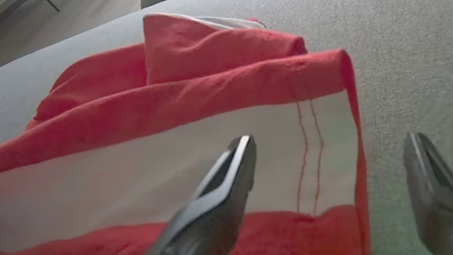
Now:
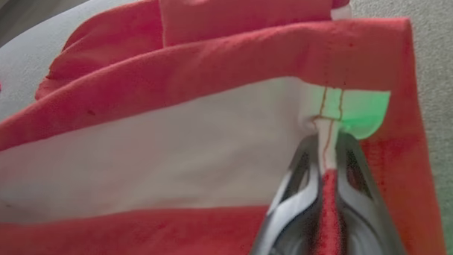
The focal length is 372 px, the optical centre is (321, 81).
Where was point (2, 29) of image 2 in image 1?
out of view
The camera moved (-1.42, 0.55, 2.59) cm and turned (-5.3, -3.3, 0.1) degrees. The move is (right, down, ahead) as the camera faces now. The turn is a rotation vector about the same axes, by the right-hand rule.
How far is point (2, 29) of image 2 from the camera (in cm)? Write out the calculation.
In image 1: out of view, so can't triangulate
Estimated depth ≈ 203.8 cm
